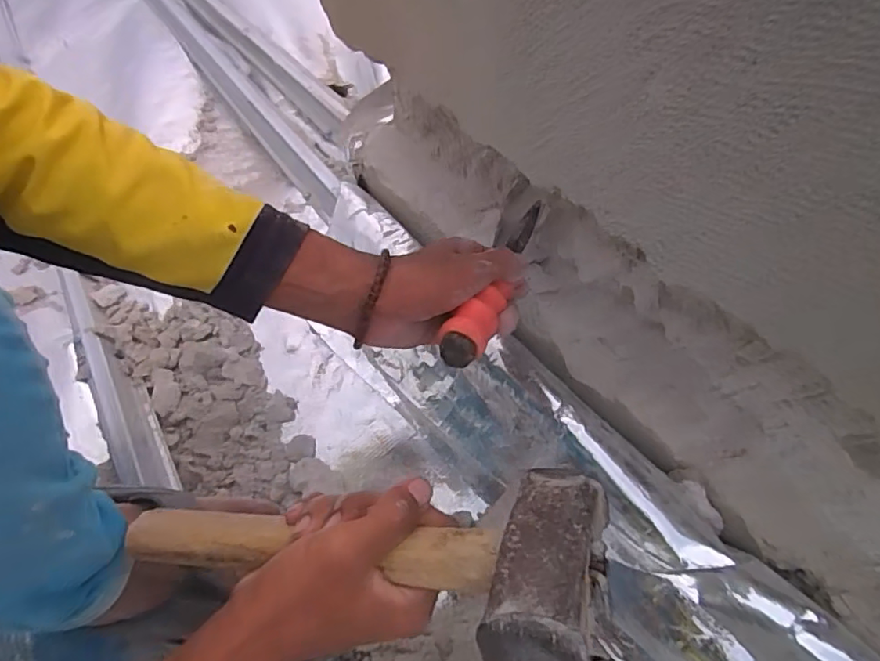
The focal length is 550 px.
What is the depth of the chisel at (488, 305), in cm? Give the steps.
Endpoints: (542, 206), (438, 349)
True span ≈ 12.9 cm
Span in the image = √((542 − 438)² + (349 − 206)²) = 177 px
Distance = focal length × true span ÷ span in the image = 550 × 12.9 ÷ 177 = 40.1 cm
